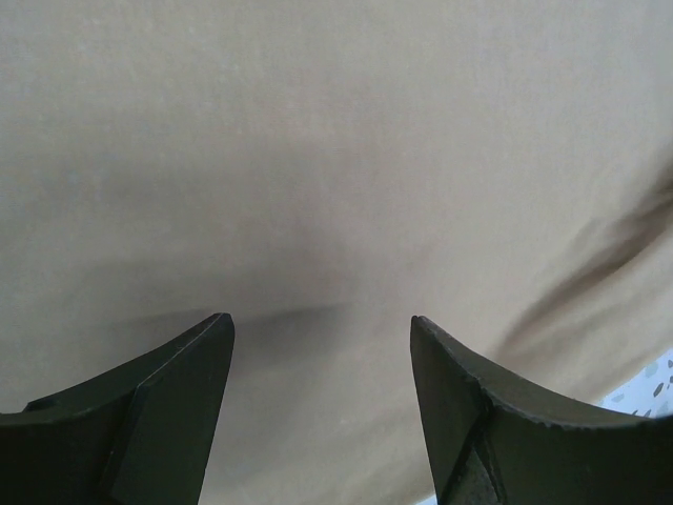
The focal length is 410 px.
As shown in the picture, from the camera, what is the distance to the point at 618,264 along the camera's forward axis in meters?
0.26

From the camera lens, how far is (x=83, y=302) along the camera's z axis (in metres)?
0.14

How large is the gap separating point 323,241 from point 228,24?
0.09 meters

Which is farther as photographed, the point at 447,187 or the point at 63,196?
the point at 447,187

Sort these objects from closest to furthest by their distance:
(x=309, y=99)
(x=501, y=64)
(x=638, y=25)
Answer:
(x=309, y=99) → (x=501, y=64) → (x=638, y=25)

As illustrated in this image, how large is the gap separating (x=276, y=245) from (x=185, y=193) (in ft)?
0.13

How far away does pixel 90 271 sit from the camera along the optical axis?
0.448 ft

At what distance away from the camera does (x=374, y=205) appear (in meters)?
0.18

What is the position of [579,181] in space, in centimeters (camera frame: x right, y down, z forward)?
(13.4, -4.2, 23.1)

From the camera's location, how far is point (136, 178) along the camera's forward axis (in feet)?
0.45

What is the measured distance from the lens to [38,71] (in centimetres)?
12.0

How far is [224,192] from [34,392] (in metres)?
0.09

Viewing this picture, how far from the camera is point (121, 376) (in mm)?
88

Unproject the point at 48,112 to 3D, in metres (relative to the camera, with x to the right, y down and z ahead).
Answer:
(-0.089, -0.044, 0.123)

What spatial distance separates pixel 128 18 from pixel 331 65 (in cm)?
7.0

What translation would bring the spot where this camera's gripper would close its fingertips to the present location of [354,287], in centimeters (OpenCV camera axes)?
(1.3, -1.0, 3.4)

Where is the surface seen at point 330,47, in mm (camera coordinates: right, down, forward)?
(-5, -79, 155)

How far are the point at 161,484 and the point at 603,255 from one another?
10.40 inches

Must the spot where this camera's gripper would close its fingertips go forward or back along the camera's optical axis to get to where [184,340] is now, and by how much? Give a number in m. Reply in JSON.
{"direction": "back", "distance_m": 0.035}

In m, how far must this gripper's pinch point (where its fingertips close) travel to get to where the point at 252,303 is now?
0.03

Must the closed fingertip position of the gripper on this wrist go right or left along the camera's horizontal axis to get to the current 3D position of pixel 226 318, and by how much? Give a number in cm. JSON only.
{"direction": "left", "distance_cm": 3.2}

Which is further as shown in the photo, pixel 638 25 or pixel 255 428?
pixel 638 25

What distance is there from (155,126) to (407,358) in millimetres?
149

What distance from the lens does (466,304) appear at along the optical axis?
213 mm

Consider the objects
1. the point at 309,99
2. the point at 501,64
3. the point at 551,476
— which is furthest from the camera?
the point at 501,64

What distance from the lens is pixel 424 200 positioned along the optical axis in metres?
0.19

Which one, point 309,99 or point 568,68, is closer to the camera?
point 309,99
